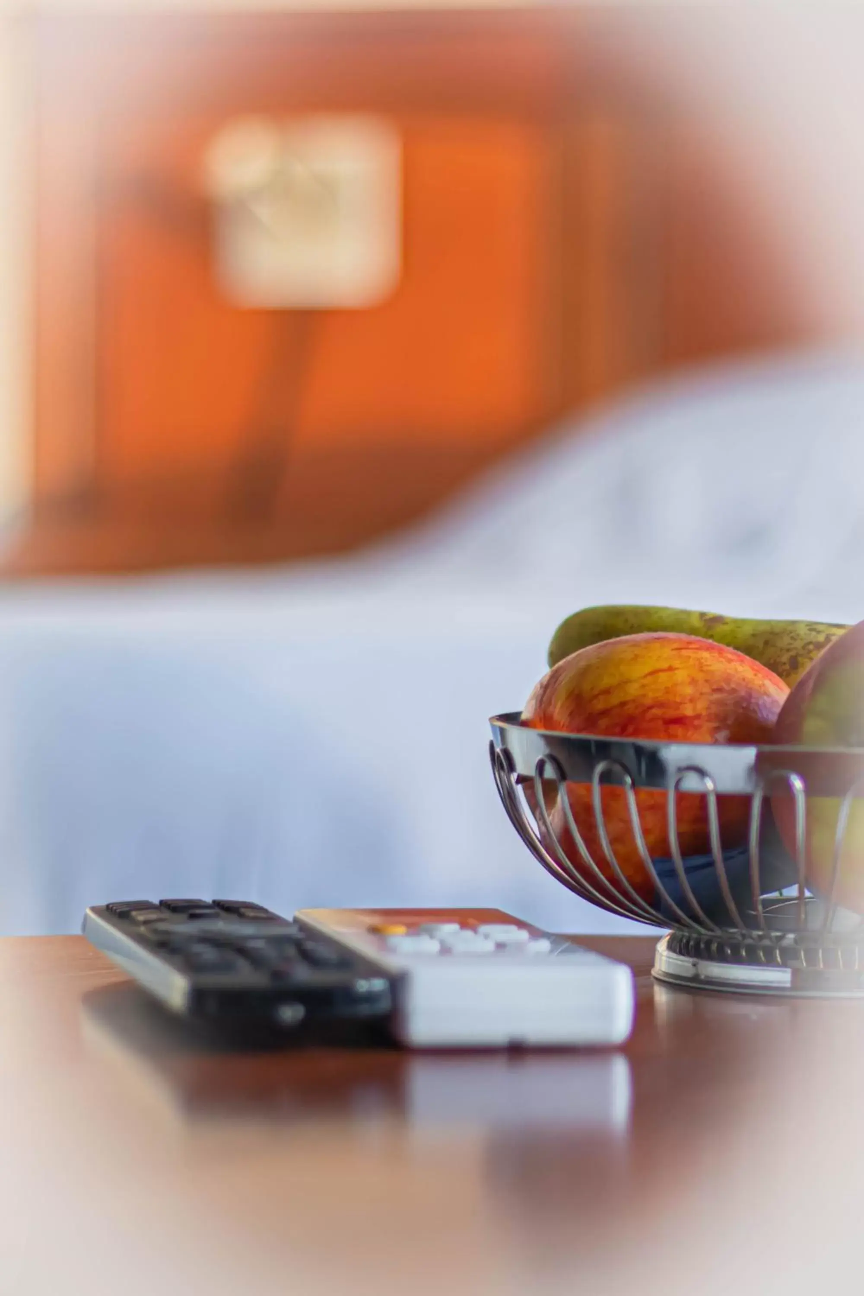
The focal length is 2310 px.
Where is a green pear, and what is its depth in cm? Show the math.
Position in the image: (707, 625)
Opposite edges: (560, 625), (837, 638)
Span in the image = √((837 - 560)² + (638 - 625)²) = 277 px
True span ≈ 9.2 cm
Depth = focal length · true span / span in the image = 2310 · 9.2 / 277 = 76.7 cm
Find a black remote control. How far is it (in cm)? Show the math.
Position in the image: (237, 962)
Opposite edges: (84, 925), (390, 1001)
Span in the image = √((390 - 84)² + (1001 - 925)²) = 315 px
True span ≈ 7.8 cm
Depth = focal length · true span / span in the image = 2310 · 7.8 / 315 = 57.2 cm
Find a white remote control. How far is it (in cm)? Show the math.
Position in the image: (484, 979)
Opposite edges: (296, 919), (632, 1015)
Span in the image = √((632 - 296)² + (1015 - 919)²) = 349 px
True span ≈ 8.7 cm
Depth = focal length · true span / span in the image = 2310 · 8.7 / 349 = 57.6 cm
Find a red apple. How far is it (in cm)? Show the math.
Position in the image: (657, 713)
Opposite edges: (589, 881), (696, 638)
Span in the image = √((696 - 589)² + (881 - 638)²) = 266 px
True span ≈ 7.6 cm
Depth = focal length · true span / span in the image = 2310 · 7.6 / 266 = 66.0 cm
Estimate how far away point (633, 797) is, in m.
0.64
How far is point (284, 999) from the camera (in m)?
0.55
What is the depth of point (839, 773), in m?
0.62
